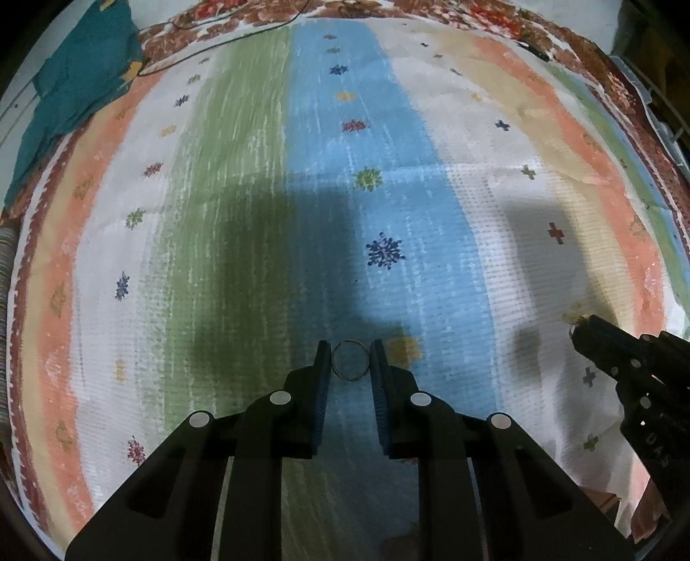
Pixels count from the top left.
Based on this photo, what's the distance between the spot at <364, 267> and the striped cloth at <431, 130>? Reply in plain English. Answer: Best guess: 13.8 centimetres.
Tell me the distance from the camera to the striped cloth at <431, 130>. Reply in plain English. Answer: 18.8 centimetres.
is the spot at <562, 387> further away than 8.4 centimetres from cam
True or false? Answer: True
